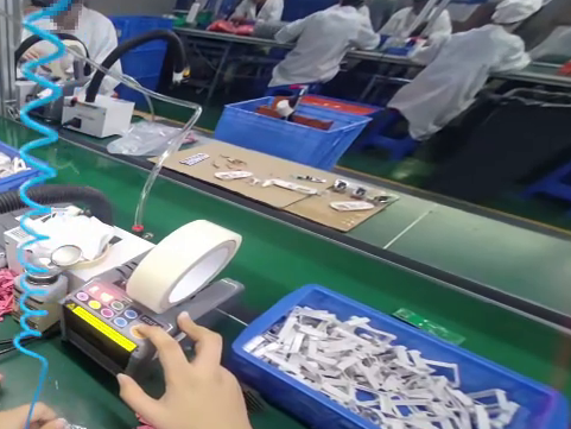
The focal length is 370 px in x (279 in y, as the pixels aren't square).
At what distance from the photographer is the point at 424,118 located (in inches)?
157.47

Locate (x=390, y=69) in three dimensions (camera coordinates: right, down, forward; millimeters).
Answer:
(760, -1696, 4880)

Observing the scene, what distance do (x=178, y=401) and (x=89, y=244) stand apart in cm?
22.7

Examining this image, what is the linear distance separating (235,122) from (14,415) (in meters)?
2.080

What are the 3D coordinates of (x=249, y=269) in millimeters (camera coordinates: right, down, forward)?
(-40, 112, 670)

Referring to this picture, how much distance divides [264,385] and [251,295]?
0.204 meters

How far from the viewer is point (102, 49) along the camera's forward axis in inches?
64.19

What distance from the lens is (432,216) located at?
1134 millimetres

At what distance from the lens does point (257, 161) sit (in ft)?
3.782

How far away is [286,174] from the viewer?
1.104 m

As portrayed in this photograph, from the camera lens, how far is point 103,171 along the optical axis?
1.086m

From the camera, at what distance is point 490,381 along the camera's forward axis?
53.6 cm

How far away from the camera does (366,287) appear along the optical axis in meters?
0.747

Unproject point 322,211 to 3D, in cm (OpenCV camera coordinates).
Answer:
(7.0, -0.5, 95.9)

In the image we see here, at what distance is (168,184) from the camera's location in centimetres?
87.6

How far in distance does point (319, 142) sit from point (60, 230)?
6.211 feet
